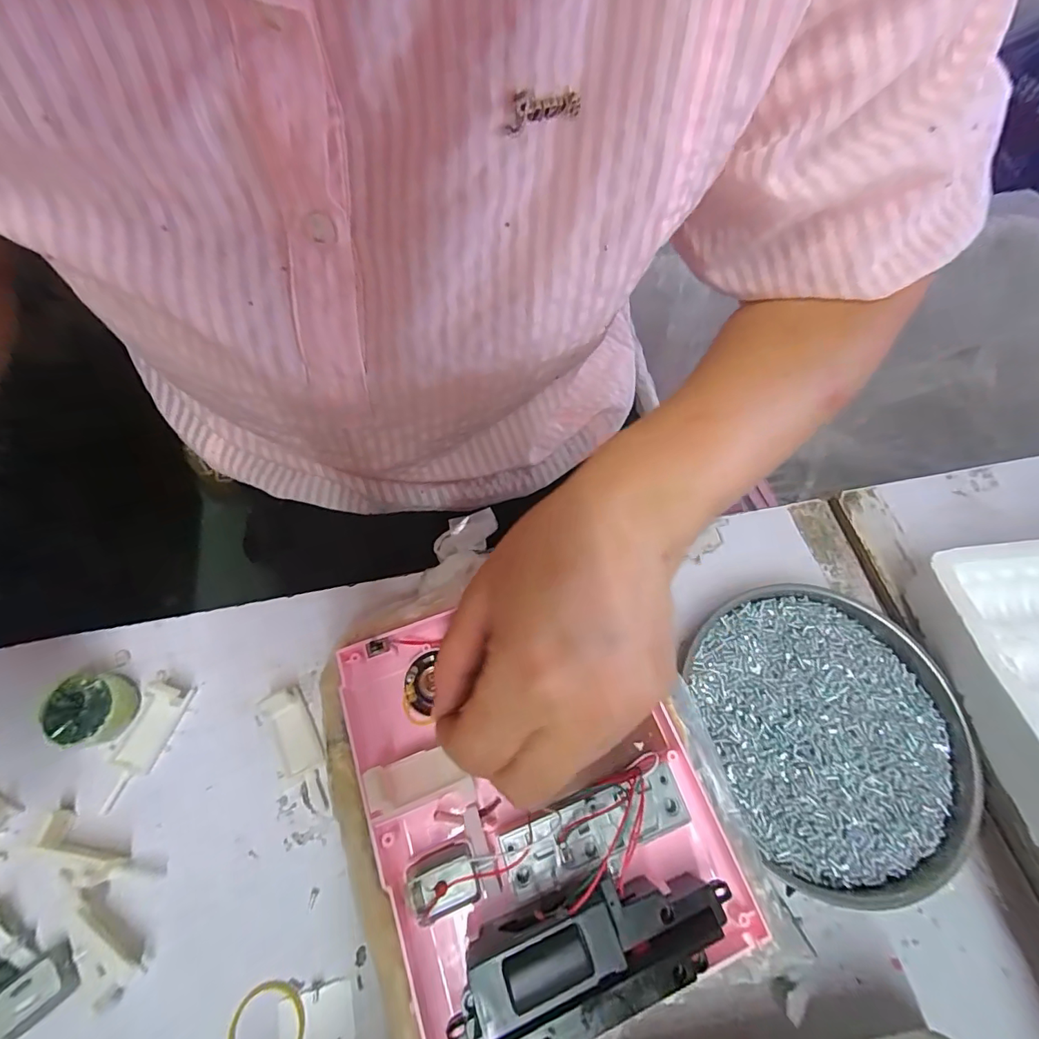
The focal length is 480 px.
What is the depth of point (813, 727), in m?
0.219
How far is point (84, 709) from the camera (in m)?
0.225
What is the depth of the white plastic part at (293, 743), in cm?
23.2
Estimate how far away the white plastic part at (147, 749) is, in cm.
23.1
